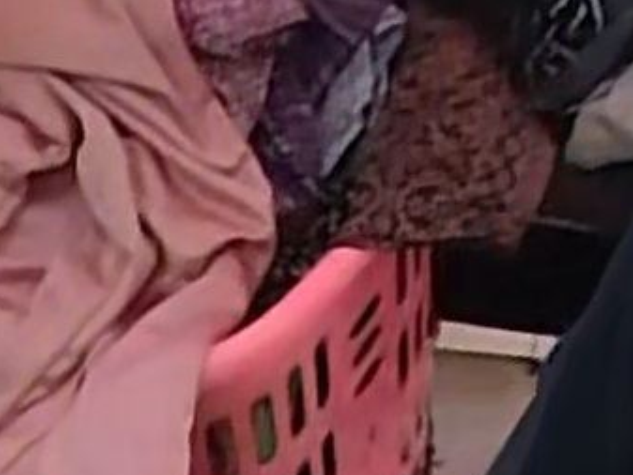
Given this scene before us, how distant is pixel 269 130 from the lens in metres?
1.006

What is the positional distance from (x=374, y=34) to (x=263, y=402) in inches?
12.05

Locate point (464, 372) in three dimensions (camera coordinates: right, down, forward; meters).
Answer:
(0.147, 0.134, 1.384)

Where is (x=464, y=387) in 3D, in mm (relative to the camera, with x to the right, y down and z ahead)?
(144, 146, 1357)

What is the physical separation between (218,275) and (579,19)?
0.528 m

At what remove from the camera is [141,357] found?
34.06 inches

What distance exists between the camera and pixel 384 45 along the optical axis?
105.3 cm

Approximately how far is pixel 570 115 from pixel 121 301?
54.0cm

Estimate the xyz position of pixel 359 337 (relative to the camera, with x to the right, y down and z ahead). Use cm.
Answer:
(3.1, 7.0, 98.8)

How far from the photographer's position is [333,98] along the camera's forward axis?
1034 mm

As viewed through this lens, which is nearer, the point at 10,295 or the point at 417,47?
the point at 10,295

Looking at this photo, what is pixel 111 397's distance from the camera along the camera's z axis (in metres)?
0.844

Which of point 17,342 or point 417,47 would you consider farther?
point 417,47

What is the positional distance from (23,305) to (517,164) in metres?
0.342

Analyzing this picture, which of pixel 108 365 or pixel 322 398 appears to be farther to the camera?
pixel 322 398

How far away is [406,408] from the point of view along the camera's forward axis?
1143 mm

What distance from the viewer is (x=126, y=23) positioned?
36.71 inches

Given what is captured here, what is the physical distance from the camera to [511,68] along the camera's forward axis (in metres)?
1.280

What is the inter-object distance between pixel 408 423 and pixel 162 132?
14.23 inches

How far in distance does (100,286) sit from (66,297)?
2.6 cm

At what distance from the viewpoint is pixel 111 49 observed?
942mm
